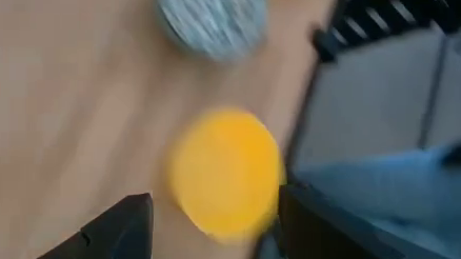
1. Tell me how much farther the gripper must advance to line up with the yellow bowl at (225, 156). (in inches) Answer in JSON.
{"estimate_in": 9.2}
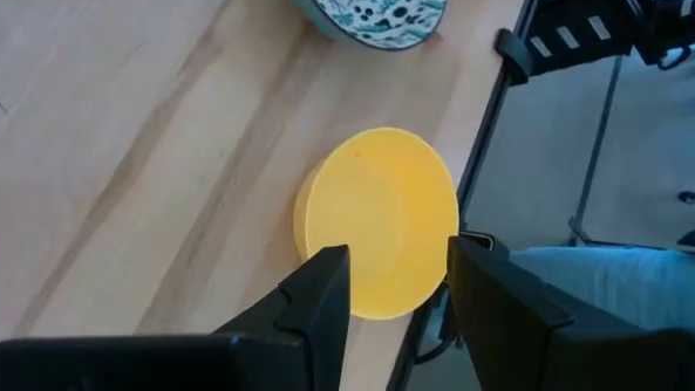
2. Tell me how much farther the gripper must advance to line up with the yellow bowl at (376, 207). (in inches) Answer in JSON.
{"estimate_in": 6.2}
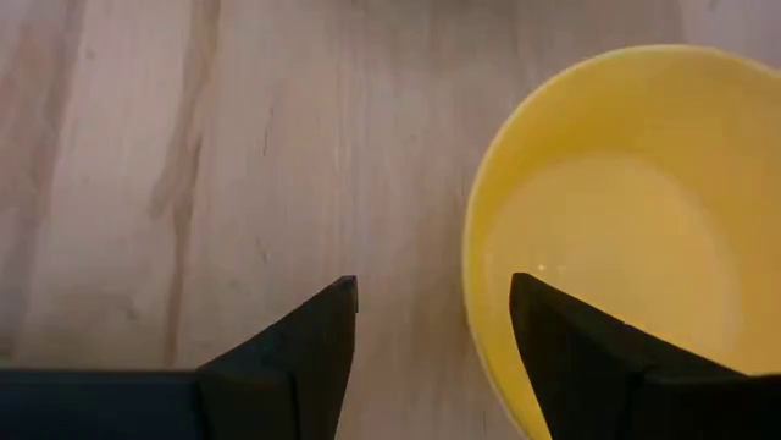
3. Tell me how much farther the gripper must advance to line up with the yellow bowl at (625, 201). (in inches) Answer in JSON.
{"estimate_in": 1.5}
